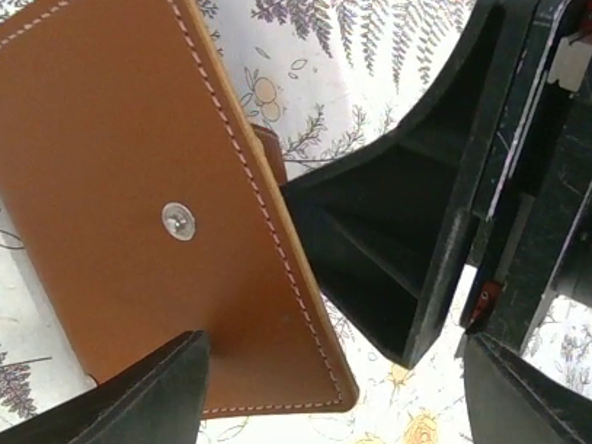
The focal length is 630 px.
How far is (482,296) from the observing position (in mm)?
161

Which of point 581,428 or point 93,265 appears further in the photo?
point 93,265

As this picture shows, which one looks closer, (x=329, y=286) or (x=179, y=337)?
(x=179, y=337)

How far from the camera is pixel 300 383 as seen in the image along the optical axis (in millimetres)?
144

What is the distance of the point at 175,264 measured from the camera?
14.6 centimetres

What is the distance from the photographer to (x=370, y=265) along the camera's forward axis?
0.607 ft

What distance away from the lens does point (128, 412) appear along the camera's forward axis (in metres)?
0.096

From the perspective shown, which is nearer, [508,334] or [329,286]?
[508,334]

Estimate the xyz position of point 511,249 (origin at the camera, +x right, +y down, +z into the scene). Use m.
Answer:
(0.054, 0.007, 0.153)

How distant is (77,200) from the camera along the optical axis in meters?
0.150

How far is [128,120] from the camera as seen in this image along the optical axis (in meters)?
0.136

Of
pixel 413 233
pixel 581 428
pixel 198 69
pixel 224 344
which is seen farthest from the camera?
pixel 413 233

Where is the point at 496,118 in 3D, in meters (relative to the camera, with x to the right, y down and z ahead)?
(0.044, -0.022, 0.134)

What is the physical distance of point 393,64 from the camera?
0.951 ft

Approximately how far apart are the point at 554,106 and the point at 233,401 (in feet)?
0.337

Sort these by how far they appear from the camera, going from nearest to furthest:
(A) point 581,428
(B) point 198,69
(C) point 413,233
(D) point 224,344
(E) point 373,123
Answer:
(A) point 581,428 < (B) point 198,69 < (D) point 224,344 < (C) point 413,233 < (E) point 373,123

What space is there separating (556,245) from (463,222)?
0.072ft

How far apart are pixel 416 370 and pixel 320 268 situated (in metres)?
0.115

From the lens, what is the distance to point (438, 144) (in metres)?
0.154

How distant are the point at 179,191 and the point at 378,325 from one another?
0.073 metres

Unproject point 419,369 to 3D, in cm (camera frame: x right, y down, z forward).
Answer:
(5.8, 6.9, 28.6)

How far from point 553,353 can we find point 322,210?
25.4 centimetres

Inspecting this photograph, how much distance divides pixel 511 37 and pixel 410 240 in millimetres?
63
